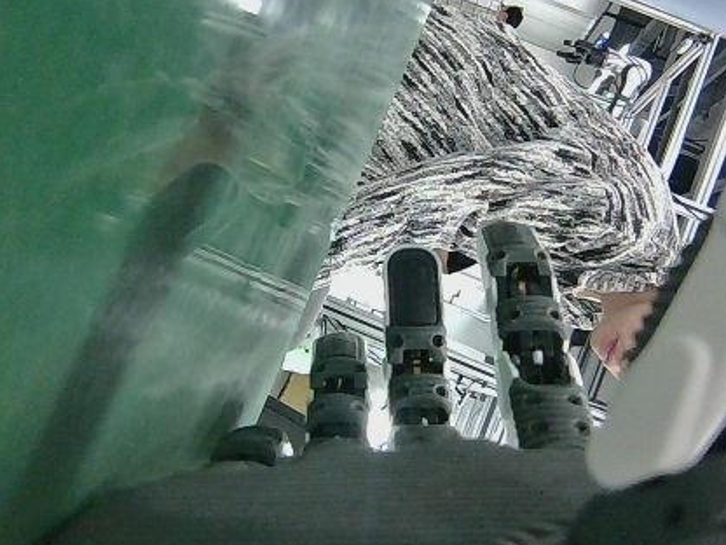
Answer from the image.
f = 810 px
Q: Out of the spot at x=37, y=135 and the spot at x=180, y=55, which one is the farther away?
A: spot at x=180, y=55
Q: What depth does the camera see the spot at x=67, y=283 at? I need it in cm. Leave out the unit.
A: 10.1
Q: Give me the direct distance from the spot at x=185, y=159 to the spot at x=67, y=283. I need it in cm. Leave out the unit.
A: 3.0
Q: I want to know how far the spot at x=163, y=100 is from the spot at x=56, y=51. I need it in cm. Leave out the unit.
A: 2.7
